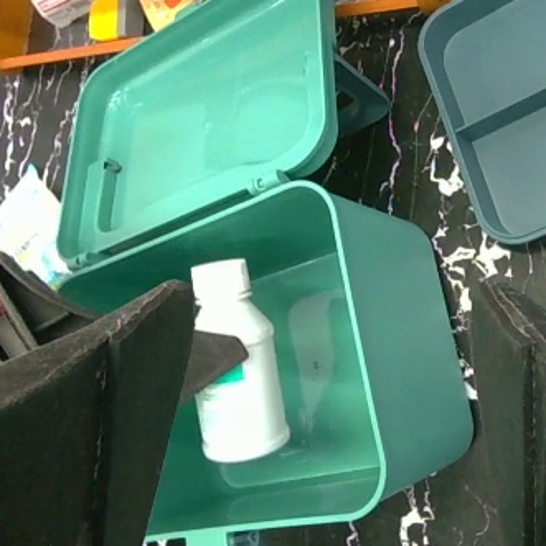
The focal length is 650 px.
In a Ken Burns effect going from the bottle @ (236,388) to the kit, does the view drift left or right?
Right
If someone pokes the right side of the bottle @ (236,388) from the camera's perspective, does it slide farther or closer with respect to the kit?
Farther
